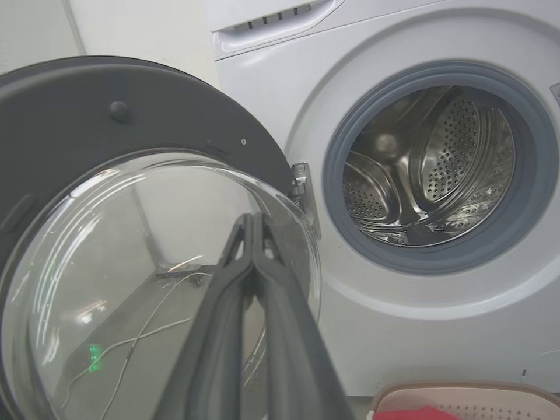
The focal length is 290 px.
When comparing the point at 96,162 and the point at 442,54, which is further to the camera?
the point at 442,54

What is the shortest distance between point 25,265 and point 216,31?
383mm

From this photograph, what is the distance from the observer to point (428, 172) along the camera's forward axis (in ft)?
2.575

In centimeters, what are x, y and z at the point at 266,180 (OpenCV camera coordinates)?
(-1.9, -3.9, 37.8)

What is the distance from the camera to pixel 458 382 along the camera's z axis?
49.0 cm

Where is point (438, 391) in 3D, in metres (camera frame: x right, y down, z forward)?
(0.270, 0.310, 0.495)

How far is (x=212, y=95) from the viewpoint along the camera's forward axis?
0.300 meters

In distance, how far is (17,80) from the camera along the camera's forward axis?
18.2 cm

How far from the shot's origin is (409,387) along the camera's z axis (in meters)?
0.499

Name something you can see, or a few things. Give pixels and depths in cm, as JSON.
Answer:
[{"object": "washing machine", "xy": [420, 326], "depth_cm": 53.1}]

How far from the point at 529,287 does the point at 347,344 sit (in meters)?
0.328

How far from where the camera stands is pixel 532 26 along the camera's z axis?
13.90 inches

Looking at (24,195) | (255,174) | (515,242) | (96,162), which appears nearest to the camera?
(24,195)

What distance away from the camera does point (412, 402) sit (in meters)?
0.502

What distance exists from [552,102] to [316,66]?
1.085 feet

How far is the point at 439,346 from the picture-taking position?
0.541m

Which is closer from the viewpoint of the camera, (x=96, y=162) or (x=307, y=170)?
(x=96, y=162)

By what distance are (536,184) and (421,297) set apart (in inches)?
10.03
